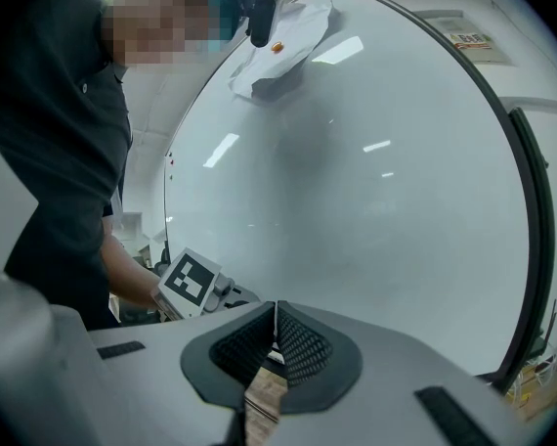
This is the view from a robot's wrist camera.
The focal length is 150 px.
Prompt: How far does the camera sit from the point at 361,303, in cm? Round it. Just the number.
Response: 15

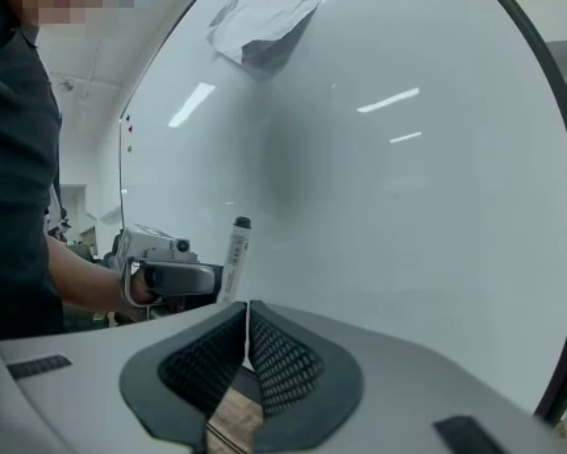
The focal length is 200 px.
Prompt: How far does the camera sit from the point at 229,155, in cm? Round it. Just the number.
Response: 29

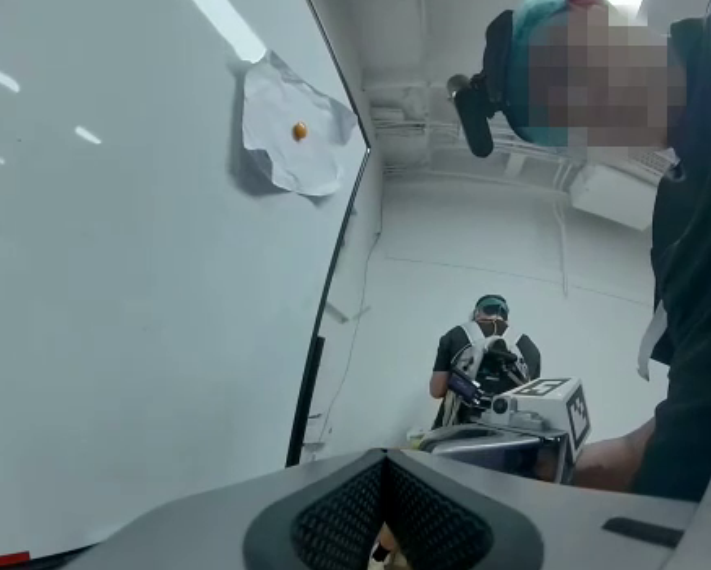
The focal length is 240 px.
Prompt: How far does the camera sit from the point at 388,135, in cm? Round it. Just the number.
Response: 213

